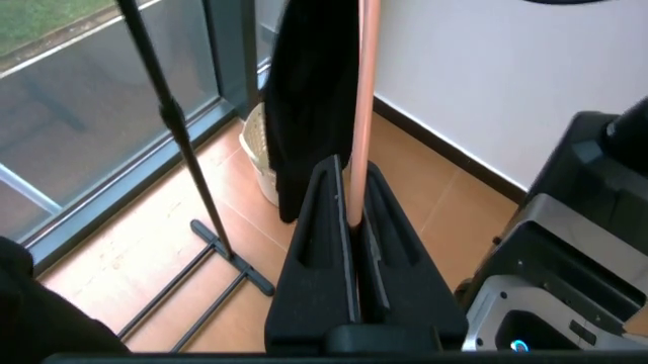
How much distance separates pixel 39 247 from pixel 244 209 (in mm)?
625

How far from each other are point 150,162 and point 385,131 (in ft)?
3.206

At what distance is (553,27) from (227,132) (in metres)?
1.172

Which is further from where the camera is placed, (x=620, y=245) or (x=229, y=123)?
(x=229, y=123)

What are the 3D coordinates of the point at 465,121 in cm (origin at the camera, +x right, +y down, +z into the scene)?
(57.1, -23.3, 129.5)

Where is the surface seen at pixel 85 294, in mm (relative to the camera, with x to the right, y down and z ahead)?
(-735, 358, 1019)

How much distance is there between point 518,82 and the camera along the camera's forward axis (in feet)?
3.502

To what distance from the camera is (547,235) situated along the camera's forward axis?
40.3cm

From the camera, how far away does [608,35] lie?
2.774 ft

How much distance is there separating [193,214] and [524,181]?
1303 mm

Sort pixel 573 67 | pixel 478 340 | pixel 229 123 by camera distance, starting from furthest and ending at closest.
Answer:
pixel 229 123, pixel 573 67, pixel 478 340

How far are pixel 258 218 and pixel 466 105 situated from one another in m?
0.889

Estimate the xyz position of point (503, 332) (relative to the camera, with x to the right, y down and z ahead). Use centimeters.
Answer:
(19.9, 16.5, 35.3)

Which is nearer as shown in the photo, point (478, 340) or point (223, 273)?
point (478, 340)

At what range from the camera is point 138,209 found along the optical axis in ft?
3.842

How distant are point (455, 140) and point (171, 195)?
1.157 m

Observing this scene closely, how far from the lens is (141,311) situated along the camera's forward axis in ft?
3.310

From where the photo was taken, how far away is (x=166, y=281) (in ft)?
3.500

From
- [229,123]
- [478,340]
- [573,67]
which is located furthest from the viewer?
[229,123]

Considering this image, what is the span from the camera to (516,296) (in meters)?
0.374

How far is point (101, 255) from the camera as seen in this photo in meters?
1.079

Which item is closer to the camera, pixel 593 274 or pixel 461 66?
pixel 593 274

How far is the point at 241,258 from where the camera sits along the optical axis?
44.20 inches
